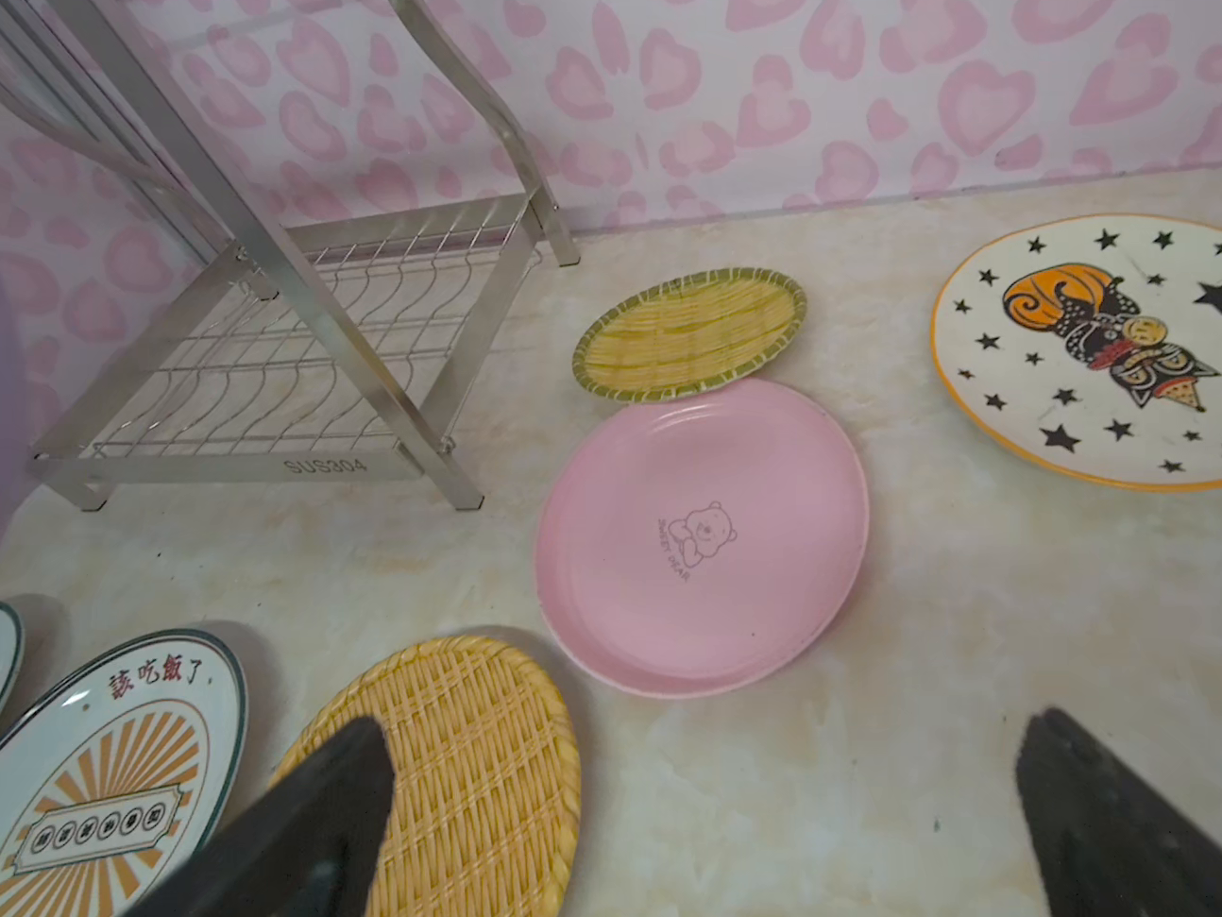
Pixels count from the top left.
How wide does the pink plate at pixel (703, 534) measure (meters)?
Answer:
0.198 m.
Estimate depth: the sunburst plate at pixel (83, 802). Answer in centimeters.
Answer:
37.0 cm.
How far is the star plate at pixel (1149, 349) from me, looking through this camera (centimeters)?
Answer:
39.1 cm.
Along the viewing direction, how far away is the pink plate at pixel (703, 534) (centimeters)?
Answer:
38.7 cm.
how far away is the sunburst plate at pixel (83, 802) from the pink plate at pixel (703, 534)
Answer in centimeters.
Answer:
39.1 cm.
